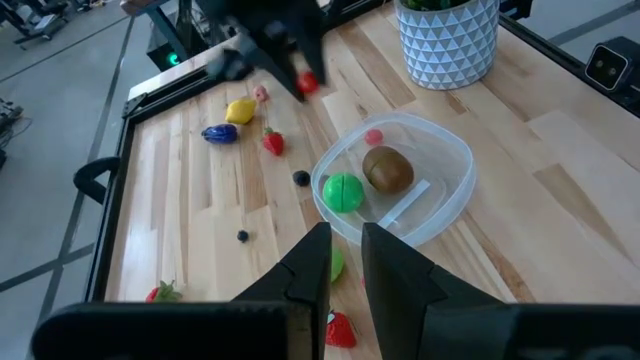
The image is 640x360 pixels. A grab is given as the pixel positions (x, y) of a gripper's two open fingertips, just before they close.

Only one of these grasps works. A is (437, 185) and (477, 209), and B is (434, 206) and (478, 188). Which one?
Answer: A

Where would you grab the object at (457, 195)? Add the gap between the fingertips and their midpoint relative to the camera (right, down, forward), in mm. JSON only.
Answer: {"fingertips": [[435, 203], [455, 216]], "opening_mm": 27, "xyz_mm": [140, 30, 369]}

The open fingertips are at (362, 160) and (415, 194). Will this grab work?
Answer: Yes

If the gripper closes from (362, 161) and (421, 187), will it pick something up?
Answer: Yes

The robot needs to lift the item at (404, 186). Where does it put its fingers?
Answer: [[360, 173], [419, 179]]

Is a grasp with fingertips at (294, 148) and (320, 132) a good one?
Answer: No

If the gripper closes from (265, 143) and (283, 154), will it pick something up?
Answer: Yes

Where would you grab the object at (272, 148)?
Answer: [[263, 154], [290, 137]]

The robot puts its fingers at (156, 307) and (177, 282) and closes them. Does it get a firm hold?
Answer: Yes

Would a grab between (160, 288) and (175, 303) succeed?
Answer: Yes

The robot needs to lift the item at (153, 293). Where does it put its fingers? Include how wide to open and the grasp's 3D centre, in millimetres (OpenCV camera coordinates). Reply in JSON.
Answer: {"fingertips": [[155, 285], [182, 306]], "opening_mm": 64, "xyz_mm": [-203, 148, 424]}

